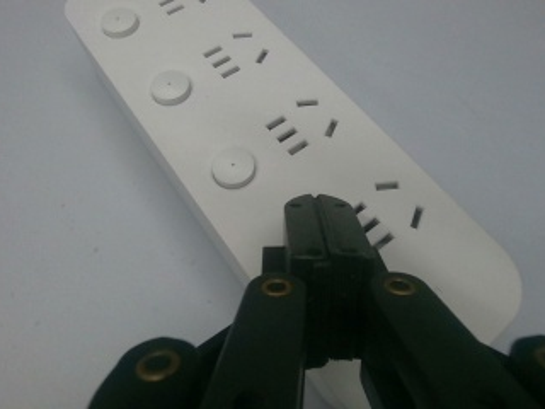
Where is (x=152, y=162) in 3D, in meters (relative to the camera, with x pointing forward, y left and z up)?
(0.160, 0.052, 0.018)

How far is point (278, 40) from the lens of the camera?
14.6 centimetres

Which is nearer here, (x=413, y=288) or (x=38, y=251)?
(x=413, y=288)

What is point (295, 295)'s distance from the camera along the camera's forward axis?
6.7 centimetres

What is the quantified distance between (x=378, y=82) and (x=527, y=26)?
0.094 m

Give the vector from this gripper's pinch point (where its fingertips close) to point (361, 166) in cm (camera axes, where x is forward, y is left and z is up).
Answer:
(1.0, -2.0, 1.9)

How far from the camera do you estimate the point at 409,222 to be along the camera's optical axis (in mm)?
114

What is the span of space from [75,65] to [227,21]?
8.5 cm

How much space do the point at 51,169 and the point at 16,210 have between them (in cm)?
2.2

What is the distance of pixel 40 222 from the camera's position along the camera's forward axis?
5.83 inches

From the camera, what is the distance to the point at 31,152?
0.530 feet

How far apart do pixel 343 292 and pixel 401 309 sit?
0.013 meters

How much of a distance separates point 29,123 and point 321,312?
163 millimetres

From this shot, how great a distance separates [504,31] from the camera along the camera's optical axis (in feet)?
0.637

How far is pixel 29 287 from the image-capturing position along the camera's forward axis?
0.138m

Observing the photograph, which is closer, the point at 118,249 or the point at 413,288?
the point at 413,288

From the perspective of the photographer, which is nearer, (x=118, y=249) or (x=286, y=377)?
(x=286, y=377)

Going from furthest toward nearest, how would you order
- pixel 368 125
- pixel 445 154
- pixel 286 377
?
pixel 445 154 → pixel 368 125 → pixel 286 377

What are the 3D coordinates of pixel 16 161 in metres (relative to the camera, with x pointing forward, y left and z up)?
(0.159, 0.111, 0.019)

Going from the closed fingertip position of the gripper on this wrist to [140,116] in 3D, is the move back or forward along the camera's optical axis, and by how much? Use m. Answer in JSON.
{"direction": "forward", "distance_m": 0.019}

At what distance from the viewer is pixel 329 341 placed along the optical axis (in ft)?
0.248

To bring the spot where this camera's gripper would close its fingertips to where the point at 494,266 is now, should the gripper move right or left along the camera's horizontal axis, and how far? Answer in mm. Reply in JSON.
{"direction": "right", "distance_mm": 57}

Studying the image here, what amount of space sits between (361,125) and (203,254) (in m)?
0.076

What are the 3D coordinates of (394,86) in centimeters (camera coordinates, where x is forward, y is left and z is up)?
(17.8, -5.9, 5.7)

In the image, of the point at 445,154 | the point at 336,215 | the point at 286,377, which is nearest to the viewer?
the point at 286,377

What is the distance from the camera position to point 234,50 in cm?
14.3

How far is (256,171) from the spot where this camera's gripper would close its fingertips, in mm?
24
